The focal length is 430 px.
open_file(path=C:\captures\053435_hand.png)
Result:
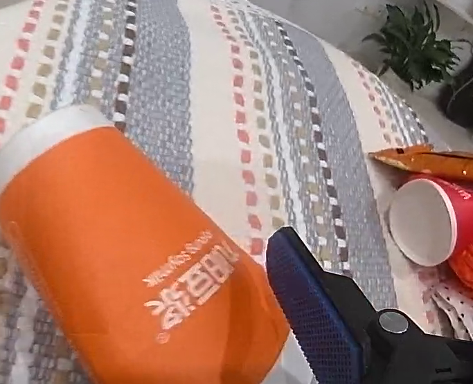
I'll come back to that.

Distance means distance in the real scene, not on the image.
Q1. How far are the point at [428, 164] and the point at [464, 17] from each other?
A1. 217.5 cm

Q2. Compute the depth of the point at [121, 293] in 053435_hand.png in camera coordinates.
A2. 10.8 cm

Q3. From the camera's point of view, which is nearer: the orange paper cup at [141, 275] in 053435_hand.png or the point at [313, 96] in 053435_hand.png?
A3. the orange paper cup at [141, 275] in 053435_hand.png

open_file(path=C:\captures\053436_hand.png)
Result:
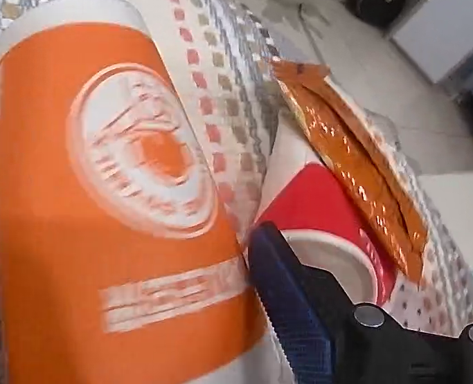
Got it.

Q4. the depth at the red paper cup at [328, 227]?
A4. 14.2 cm

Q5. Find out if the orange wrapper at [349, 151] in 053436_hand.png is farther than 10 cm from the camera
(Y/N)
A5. Y

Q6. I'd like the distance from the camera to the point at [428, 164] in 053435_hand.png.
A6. 25.1 cm

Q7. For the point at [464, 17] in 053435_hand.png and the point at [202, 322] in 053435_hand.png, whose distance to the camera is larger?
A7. the point at [464, 17] in 053435_hand.png

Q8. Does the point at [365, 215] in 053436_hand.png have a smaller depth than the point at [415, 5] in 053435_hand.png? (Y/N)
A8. Y

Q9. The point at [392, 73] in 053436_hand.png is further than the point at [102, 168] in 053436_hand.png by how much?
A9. 220.4 cm

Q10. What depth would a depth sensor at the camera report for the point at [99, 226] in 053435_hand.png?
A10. 11.3 cm

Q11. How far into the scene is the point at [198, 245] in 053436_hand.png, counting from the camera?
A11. 10.1 cm

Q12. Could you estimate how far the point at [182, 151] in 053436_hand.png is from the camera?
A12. 10.8 cm

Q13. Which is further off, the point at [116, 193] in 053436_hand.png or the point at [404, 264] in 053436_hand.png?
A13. the point at [404, 264] in 053436_hand.png

